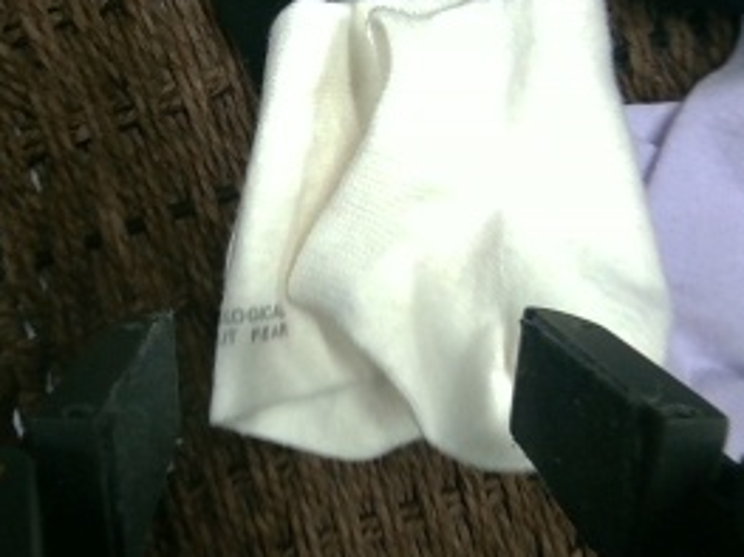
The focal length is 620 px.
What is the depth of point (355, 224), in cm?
12.7
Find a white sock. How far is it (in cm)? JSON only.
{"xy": [485, 219], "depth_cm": 13.0}
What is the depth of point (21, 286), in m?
0.153
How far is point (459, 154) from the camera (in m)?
0.129
